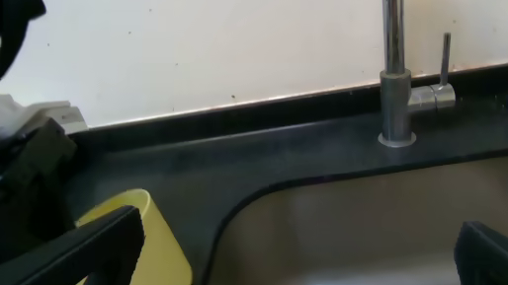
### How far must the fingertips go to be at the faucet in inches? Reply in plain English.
Right now, the faucet is 13 in from the gripper tips.

